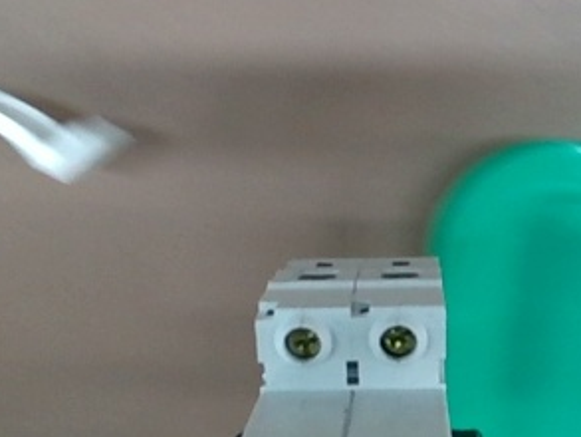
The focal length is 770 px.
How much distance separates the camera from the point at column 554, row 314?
Approximately 24.8 cm
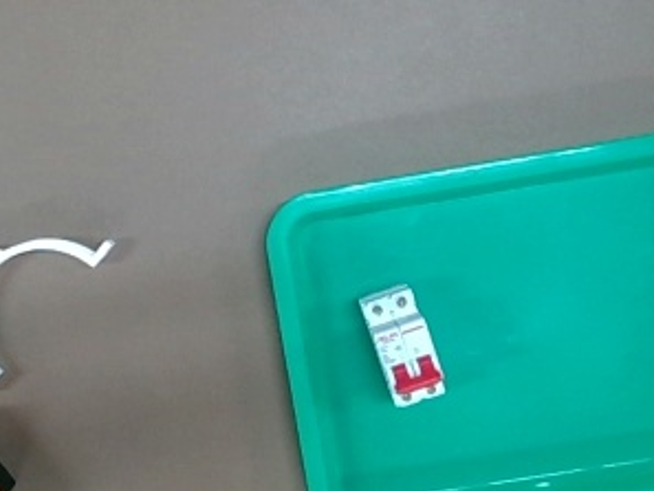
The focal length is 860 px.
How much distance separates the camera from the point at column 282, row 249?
Approximately 60.0 cm
